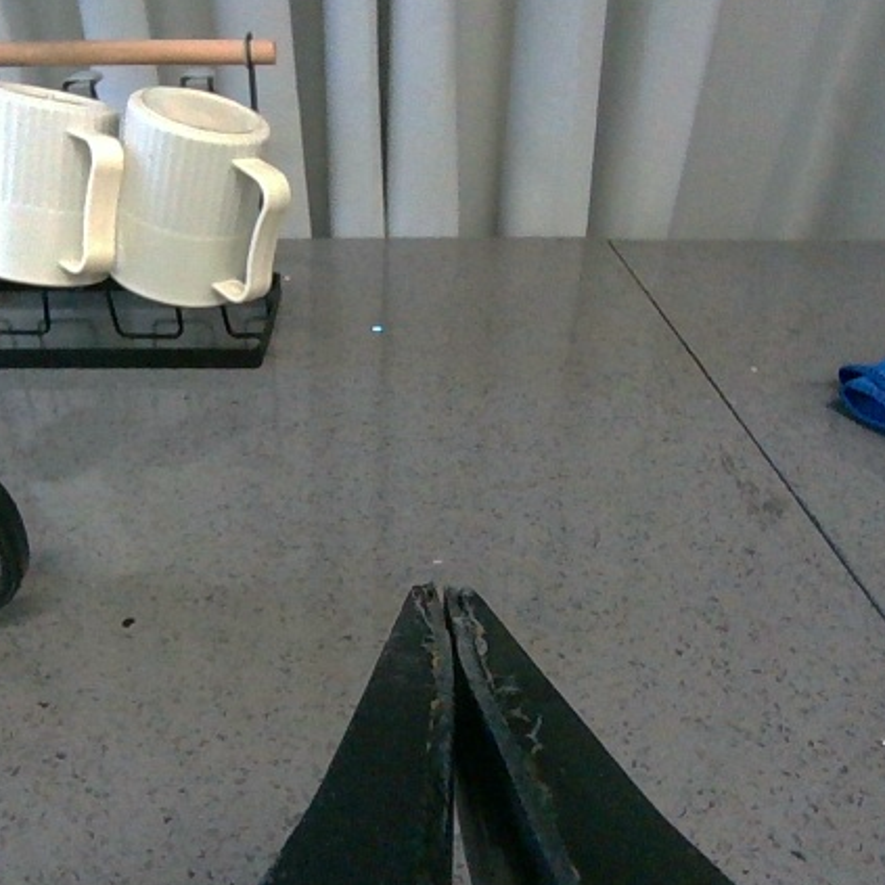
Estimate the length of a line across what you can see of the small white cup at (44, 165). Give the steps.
Real size: about 10.3 cm
Opposite edges: (37, 285), (49, 91)
Size in the image = sqrt((49 - 37)^2 + (285 - 91)^2) = 194 px
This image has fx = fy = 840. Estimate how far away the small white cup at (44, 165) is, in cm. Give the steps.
Distance from the camera = focal length * real size / size in the image = 840 * 10.3 / 194 = 44.6 cm
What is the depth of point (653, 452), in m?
0.42
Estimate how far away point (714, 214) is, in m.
0.74
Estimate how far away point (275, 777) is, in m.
0.26
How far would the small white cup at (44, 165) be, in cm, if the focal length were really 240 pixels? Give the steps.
Distance from the camera = focal length * real size / size in the image = 240 * 10.3 / 194 = 12.7 cm
